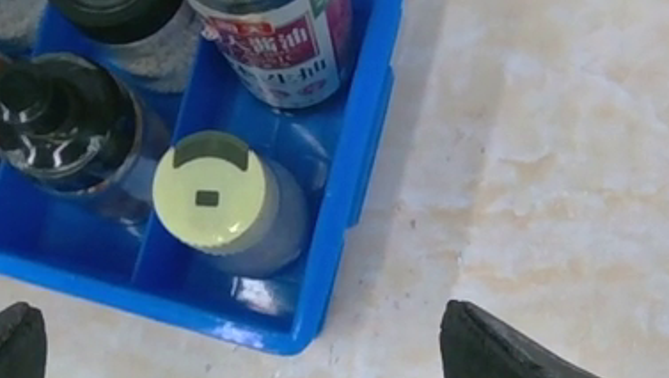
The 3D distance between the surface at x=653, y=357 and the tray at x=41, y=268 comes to 11.7 in.
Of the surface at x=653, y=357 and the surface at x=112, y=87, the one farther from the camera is the surface at x=653, y=357.
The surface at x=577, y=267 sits 15.7 in from the camera.
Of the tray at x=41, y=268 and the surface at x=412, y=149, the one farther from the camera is the surface at x=412, y=149.
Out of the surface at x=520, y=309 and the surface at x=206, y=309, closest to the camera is the surface at x=206, y=309.
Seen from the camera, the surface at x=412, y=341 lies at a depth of 15.8 in.
